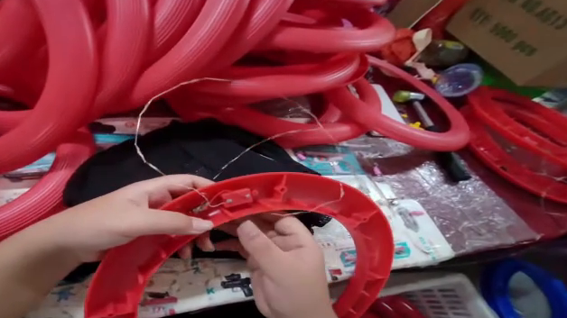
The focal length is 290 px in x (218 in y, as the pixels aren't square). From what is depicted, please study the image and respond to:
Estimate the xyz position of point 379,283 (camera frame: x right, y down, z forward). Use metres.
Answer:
(0.102, 0.177, 0.324)

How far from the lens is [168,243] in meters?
0.195

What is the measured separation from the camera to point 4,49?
0.773ft

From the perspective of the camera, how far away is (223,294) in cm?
25.2

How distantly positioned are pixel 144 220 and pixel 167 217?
1.5cm

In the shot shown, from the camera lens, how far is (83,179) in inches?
10.03

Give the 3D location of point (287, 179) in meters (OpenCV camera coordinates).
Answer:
(0.003, 0.021, 0.234)

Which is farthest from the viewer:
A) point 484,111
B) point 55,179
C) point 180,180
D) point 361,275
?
point 484,111

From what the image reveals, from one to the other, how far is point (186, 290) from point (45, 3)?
13.50 inches

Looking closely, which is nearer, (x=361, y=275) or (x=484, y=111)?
(x=361, y=275)

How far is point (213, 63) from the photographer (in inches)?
11.34

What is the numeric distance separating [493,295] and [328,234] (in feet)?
2.815

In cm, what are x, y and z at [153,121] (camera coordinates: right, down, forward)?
(-16.8, -6.7, 36.6)

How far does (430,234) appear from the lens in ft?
1.378

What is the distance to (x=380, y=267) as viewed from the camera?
316 millimetres

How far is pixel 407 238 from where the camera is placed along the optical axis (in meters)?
0.399

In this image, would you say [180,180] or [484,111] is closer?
[180,180]

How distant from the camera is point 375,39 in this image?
41.2cm

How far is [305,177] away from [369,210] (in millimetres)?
93

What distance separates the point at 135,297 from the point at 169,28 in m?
0.315

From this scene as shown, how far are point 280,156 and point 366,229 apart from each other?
0.150m

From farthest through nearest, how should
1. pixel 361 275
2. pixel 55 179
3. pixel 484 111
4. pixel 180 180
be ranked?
pixel 484 111, pixel 361 275, pixel 55 179, pixel 180 180
